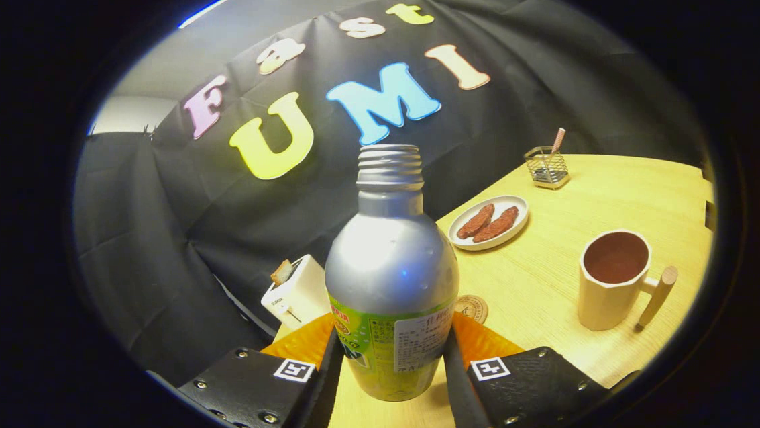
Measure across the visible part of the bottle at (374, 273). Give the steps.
True size ≈ 5.6 cm
Edge pixels: (325, 273), (458, 273)
Size in pixels = 458 - 325 = 133 px
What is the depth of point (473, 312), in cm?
31.1
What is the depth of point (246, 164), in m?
0.635
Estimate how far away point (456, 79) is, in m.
0.679
